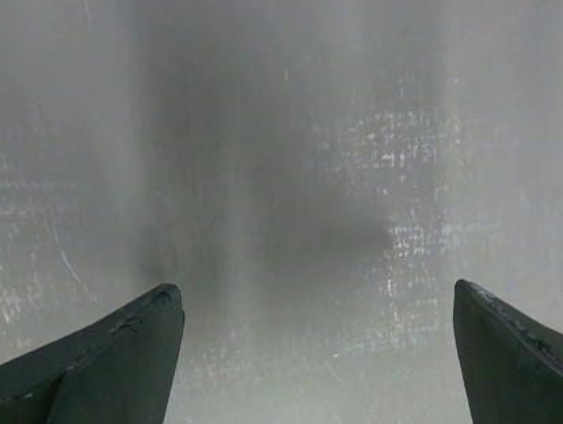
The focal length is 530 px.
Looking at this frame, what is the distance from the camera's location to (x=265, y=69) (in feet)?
0.488

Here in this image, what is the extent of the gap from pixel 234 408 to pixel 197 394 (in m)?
0.013

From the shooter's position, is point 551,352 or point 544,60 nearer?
point 551,352

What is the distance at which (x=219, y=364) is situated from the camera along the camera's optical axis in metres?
0.169

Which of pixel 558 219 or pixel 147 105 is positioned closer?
pixel 147 105

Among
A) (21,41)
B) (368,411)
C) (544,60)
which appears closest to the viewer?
(21,41)

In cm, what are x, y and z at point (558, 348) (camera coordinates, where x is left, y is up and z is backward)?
(-4.9, -2.4, -9.1)

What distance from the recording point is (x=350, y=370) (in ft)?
0.587

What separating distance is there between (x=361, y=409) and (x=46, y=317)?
0.108m

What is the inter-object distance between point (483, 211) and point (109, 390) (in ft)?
0.420

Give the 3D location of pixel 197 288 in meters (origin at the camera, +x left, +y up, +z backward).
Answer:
(0.025, -0.023, -0.162)

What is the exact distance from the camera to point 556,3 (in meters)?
0.159

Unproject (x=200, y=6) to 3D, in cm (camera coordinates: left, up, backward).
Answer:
(2.1, 5.4, -14.2)

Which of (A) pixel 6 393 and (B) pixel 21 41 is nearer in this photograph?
(A) pixel 6 393

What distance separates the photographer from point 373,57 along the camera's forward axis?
0.153m

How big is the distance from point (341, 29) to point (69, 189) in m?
0.087

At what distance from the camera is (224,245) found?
6.28 inches

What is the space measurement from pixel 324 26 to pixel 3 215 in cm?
10.2

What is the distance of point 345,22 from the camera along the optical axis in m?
0.149

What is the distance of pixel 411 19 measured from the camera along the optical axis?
152 mm

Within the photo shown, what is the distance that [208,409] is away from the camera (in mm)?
173

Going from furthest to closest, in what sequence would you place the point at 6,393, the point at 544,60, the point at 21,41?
the point at 544,60 → the point at 21,41 → the point at 6,393

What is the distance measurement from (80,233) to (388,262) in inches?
3.69
